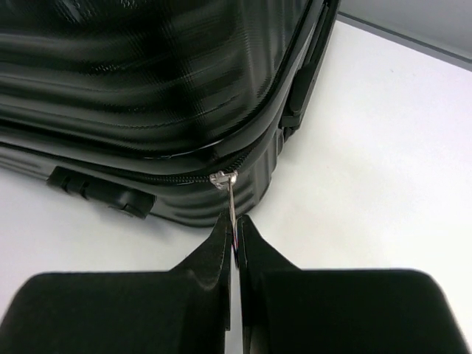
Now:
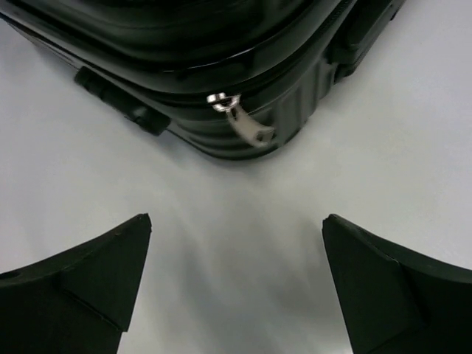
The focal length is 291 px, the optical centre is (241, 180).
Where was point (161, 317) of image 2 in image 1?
out of view
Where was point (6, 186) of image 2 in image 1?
out of view
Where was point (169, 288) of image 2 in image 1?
out of view
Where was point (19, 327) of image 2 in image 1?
on the gripper
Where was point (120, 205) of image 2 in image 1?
hidden
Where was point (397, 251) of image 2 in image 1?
on the gripper
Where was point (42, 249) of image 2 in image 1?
out of view
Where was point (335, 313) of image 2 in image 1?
out of view
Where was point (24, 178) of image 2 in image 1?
out of view
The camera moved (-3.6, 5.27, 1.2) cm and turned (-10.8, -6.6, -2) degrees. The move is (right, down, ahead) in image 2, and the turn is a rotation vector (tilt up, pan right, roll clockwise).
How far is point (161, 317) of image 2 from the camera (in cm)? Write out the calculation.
In image 1: out of view, so can't triangulate
Estimated depth ≈ 20.9 cm
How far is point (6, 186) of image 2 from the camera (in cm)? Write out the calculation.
In image 1: out of view, so can't triangulate
Estimated depth ≈ 29.2 cm
